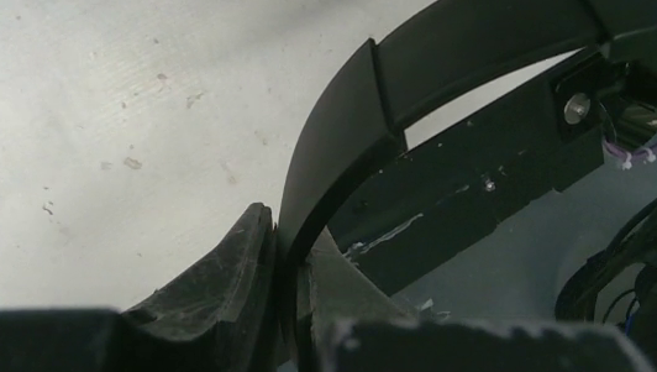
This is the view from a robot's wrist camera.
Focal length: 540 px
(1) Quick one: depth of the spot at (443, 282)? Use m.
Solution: Approx. 0.537 meters.
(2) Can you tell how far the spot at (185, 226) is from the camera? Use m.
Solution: Approx. 0.395 meters.
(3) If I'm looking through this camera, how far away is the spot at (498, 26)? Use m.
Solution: Approx. 0.075 meters.
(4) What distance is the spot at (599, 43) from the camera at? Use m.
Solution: Approx. 0.069 meters.
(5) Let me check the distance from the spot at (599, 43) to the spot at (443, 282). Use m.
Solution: Approx. 0.487 meters.
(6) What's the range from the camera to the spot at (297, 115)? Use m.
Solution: Approx. 0.391 meters.
